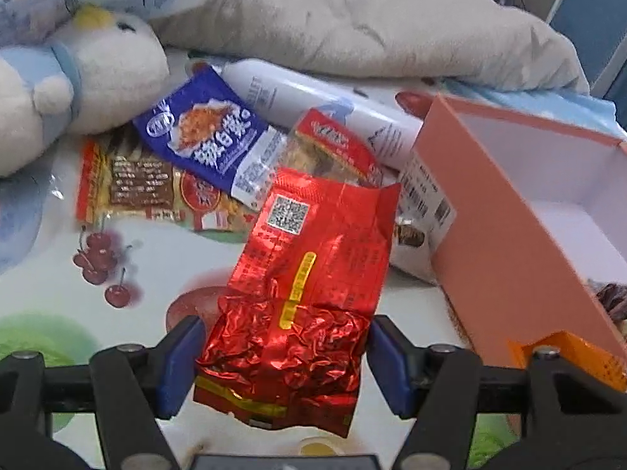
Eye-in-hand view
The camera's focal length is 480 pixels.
Query: I'm about to grab the crinkled red foil packet at column 285, row 344. How wide is it (meters)?
Result: 0.049
Query: Compute the norm of the vector from the crinkled red foil packet at column 285, row 344 to the plush toy at column 0, row 110. Report lengths in meters.
Result: 0.275
Query: How far away from the viewer does the crinkled red foil packet at column 285, row 344 sit (meters)?
Result: 0.143
